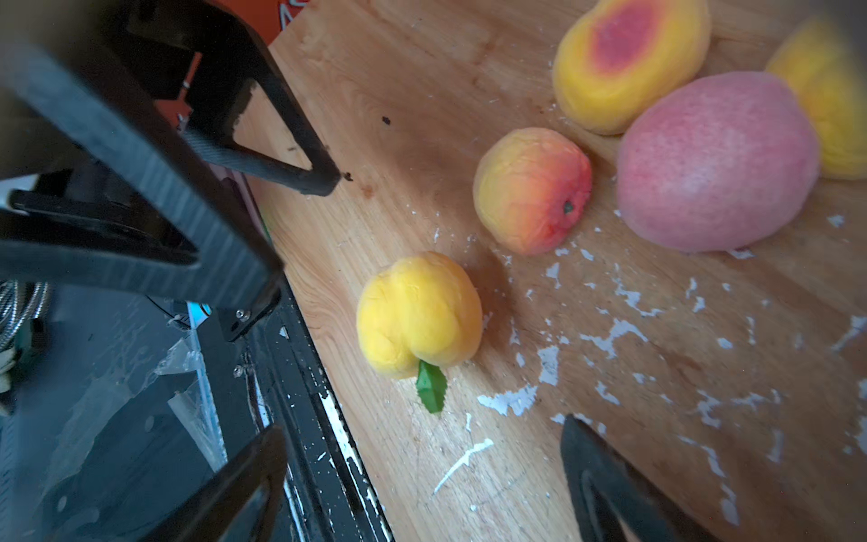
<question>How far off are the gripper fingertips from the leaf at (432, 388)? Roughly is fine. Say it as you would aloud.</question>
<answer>three inches</answer>
